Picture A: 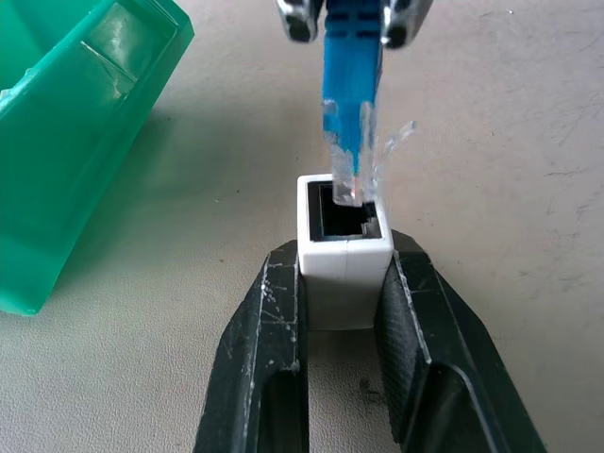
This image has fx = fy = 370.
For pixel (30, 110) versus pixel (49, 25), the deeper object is pixel (49, 25).
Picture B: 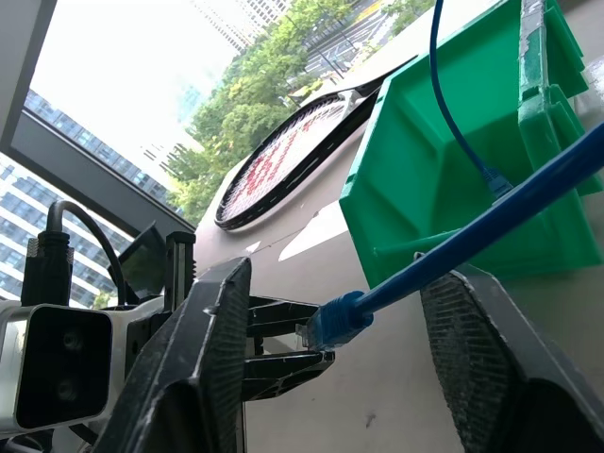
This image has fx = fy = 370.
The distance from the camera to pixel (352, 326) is 9.5 centimetres.
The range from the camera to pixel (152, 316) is 17.6 centimetres.
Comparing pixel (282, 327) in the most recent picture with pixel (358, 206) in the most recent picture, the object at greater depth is pixel (358, 206) in the most recent picture.
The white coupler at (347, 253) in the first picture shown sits 6.8 centimetres from the camera.
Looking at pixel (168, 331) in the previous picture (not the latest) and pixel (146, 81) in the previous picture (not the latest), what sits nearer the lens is pixel (168, 331) in the previous picture (not the latest).
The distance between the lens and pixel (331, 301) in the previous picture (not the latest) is 8.0 centimetres.
